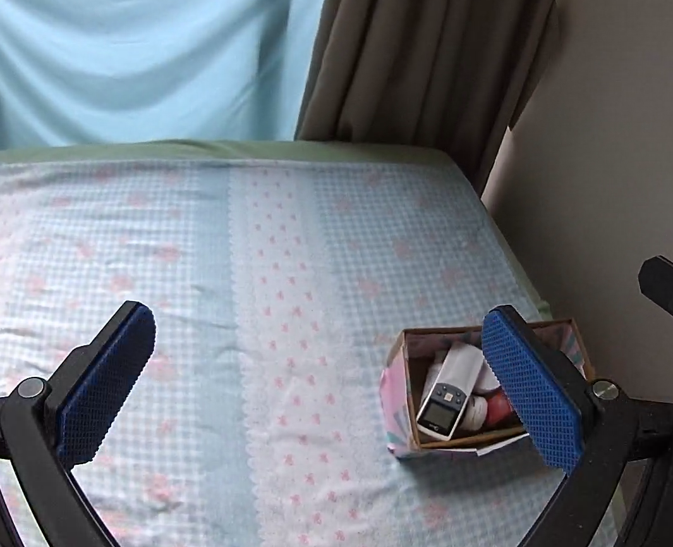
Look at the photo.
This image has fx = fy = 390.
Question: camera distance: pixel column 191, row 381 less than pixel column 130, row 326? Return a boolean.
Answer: false

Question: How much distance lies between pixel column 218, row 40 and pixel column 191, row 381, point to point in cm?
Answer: 83.6

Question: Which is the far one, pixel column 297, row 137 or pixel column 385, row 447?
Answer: pixel column 297, row 137

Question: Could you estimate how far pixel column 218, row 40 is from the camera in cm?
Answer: 85.8

